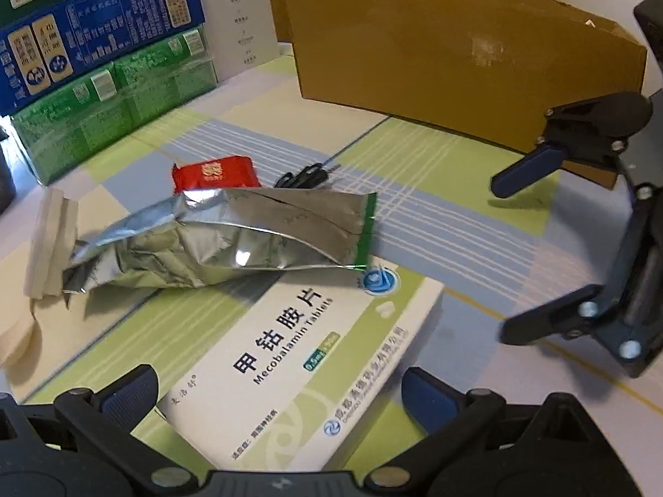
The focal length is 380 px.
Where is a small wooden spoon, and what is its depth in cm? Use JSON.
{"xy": [10, 348], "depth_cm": 18.6}
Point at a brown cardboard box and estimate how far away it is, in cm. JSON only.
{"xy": [463, 54], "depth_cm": 23.4}
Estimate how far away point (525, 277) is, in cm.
18.1
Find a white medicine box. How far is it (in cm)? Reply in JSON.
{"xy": [303, 361], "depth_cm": 13.9}
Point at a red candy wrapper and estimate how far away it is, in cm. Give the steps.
Pixel: (216, 172)
Opposite edges: (171, 177), (255, 170)
Span in the image = √((255 − 171)² + (177 − 170)²) = 84 px
Physical span ≈ 6.2 cm
Distance from the camera = focal length × physical span ÷ span in the image = 380 × 6.2 ÷ 84 = 28.0 cm
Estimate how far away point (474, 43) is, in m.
0.220
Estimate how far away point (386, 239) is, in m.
0.219
